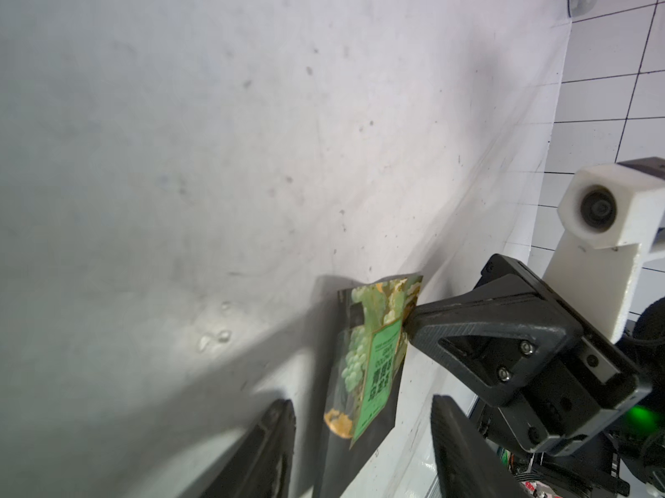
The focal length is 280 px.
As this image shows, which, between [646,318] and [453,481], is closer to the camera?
[453,481]

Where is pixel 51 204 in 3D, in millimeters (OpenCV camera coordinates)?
(-43, -6, 47)

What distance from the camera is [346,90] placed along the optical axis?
0.082m

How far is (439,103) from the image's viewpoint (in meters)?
0.121

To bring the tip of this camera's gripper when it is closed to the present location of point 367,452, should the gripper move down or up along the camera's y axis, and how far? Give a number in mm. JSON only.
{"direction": "down", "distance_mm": 41}

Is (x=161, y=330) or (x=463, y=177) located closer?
(x=161, y=330)

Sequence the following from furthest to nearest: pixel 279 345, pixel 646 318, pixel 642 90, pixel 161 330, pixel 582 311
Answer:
1. pixel 642 90
2. pixel 646 318
3. pixel 582 311
4. pixel 279 345
5. pixel 161 330

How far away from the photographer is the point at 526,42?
0.207 m

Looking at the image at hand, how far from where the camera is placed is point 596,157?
443 mm

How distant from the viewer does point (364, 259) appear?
0.107m

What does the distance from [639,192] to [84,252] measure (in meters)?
0.167

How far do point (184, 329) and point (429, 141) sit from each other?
0.113 metres

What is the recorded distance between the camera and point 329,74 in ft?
0.251

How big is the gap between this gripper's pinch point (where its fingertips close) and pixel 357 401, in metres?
0.022

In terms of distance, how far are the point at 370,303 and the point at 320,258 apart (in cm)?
3.0

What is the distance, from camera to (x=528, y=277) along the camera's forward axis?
0.154m

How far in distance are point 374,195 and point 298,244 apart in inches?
1.43

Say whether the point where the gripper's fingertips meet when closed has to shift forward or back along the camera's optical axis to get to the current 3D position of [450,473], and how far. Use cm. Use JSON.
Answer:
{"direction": "back", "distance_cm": 2.1}

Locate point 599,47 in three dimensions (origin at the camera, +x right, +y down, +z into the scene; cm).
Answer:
(42.1, -29.8, 40.8)

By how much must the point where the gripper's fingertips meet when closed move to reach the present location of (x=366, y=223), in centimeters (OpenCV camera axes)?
(0.5, -6.0, 0.7)

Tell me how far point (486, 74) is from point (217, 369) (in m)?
0.188

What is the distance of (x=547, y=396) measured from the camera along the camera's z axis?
134 mm

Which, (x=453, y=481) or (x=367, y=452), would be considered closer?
(x=453, y=481)

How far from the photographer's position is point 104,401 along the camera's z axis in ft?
0.187

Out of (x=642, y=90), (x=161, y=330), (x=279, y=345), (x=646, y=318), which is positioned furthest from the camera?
(x=642, y=90)

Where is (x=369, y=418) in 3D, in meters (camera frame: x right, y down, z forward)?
(0.018, 0.073, 0.127)

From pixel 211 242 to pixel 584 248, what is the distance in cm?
16.0
